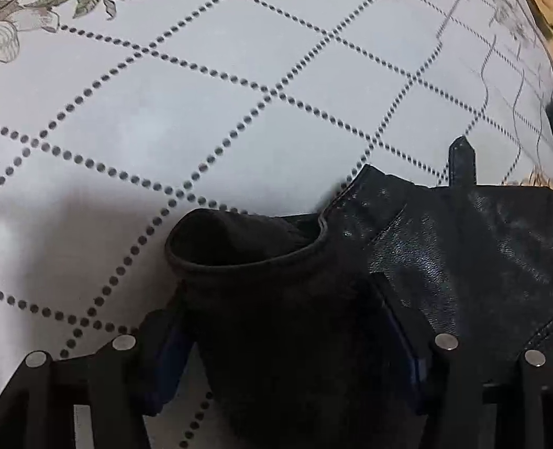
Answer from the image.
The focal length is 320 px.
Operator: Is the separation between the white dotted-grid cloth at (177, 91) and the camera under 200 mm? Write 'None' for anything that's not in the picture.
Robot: yes
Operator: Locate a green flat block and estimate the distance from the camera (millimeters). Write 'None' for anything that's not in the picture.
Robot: None
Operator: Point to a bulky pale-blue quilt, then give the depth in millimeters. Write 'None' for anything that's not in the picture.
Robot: None
